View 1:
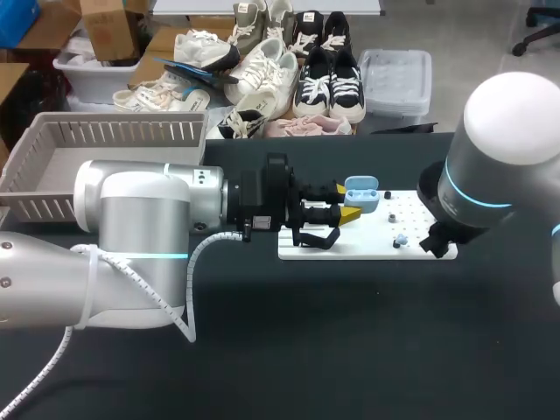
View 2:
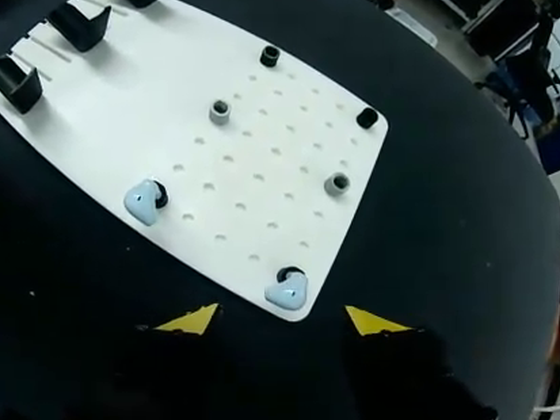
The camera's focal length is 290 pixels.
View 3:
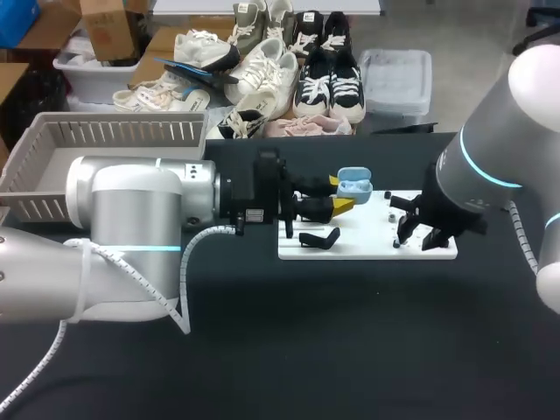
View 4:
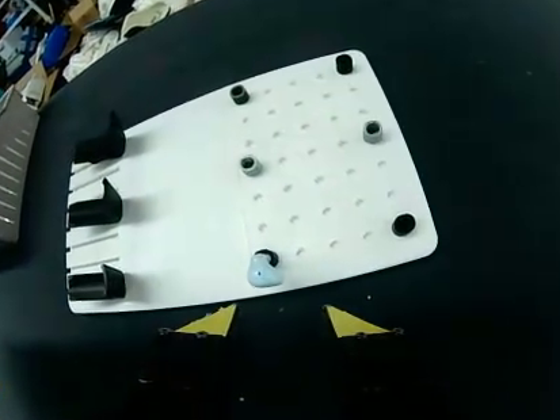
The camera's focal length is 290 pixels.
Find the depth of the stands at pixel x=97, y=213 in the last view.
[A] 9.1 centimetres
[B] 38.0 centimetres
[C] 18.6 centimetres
C
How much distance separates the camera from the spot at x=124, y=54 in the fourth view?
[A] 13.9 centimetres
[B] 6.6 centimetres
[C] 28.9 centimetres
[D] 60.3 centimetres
C
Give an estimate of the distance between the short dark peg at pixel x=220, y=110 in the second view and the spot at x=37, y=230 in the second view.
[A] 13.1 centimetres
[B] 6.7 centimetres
A
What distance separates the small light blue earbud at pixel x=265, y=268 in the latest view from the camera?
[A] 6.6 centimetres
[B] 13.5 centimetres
B
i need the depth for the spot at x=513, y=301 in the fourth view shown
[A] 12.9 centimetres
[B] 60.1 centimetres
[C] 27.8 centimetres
A
